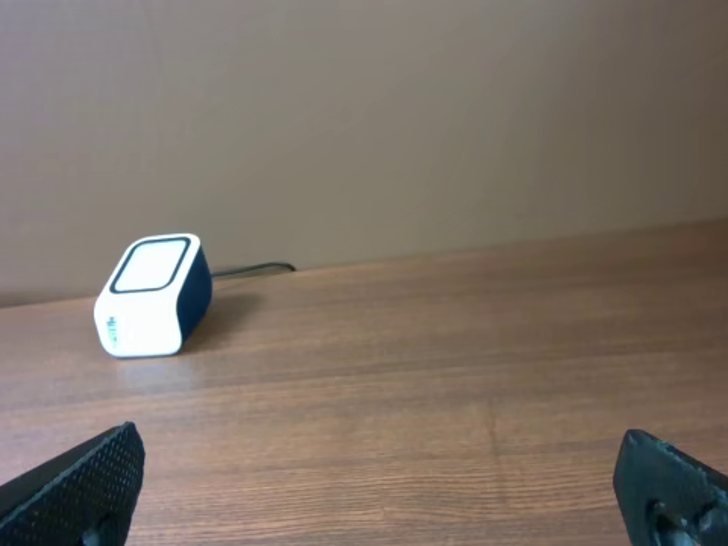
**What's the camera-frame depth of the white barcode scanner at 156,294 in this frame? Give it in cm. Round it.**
48 centimeters.

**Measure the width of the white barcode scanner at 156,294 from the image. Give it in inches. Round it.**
4 inches.

